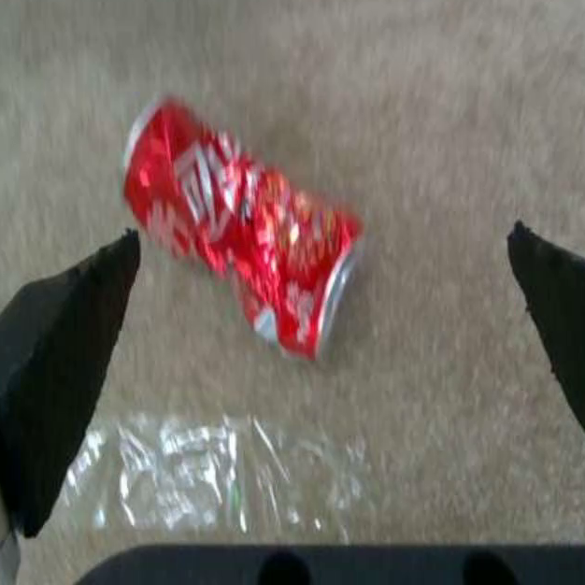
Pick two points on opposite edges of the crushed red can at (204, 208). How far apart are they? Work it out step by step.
Actual span ≈ 12.3 cm
Opposite edges: (124, 155), (340, 297)
Span in the image = sqrt((340 - 124)^2 + (297 - 155)^2) = 258 px
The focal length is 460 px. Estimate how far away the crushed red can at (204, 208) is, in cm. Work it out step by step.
Distance = focal length * actual span / span in the image = 460 * 12.3 / 258 = 21.9 cm
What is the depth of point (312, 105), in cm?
29.5
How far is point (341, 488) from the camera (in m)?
0.237
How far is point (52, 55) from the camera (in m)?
0.309
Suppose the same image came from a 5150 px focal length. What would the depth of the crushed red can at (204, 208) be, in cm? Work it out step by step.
Distance = focal length * actual span / span in the image = 5150 * 12.3 / 258 = 245.5 cm
